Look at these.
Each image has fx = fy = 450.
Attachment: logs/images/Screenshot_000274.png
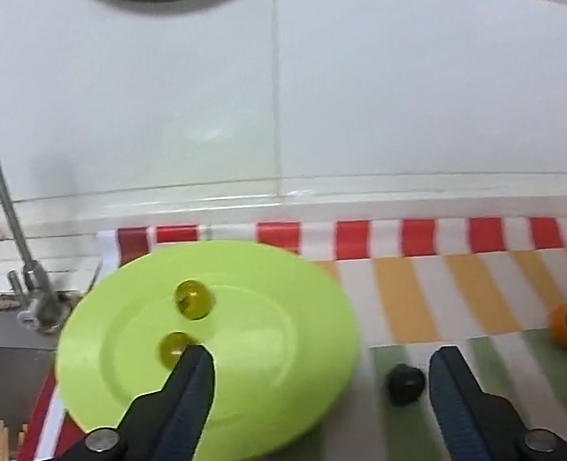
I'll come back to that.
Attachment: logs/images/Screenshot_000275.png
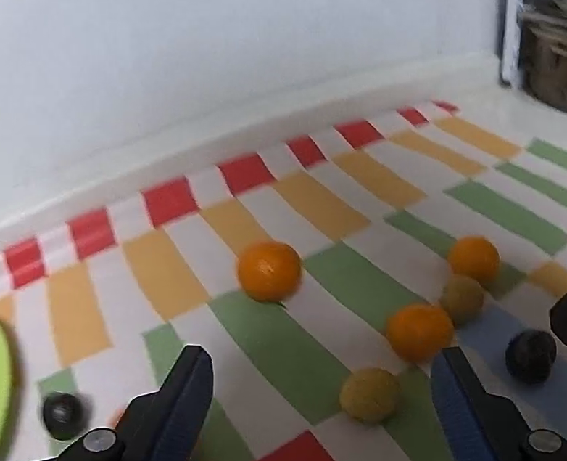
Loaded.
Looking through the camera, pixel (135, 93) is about 14.0 inches away.
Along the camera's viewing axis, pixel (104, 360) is 10.0 inches out.
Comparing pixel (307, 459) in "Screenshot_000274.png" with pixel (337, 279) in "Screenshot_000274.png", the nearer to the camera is pixel (307, 459) in "Screenshot_000274.png".
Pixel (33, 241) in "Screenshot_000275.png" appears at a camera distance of 13.3 inches.
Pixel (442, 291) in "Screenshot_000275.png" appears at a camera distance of 10.6 inches.
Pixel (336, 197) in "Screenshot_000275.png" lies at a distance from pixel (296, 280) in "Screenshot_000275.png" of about 4.9 inches.
